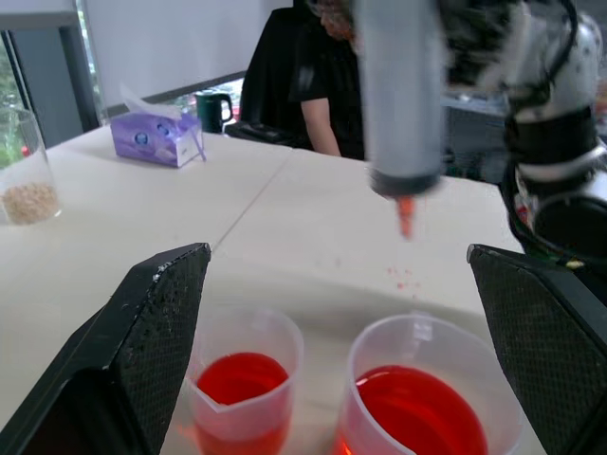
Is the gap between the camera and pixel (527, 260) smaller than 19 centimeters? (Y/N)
Y
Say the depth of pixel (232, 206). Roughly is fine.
~55 centimeters
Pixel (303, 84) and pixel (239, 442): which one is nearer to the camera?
Pixel (239, 442)
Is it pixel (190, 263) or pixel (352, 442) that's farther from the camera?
Pixel (352, 442)
